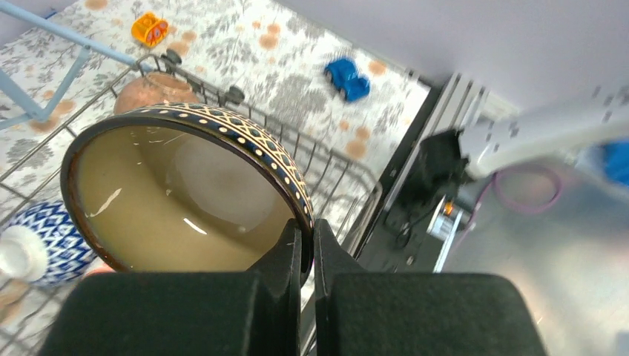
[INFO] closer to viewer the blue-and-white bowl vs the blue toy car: blue-and-white bowl
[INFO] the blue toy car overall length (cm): 9.1
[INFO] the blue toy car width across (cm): 5.3
